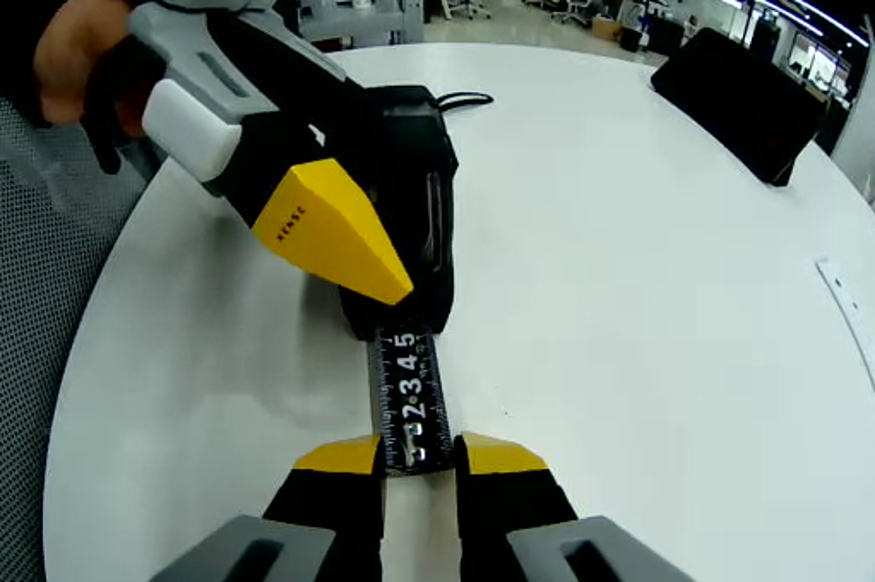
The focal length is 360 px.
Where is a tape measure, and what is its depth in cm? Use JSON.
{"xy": [416, 437], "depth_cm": 11.1}
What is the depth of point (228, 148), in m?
0.087
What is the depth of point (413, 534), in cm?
10.2
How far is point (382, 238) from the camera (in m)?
0.106
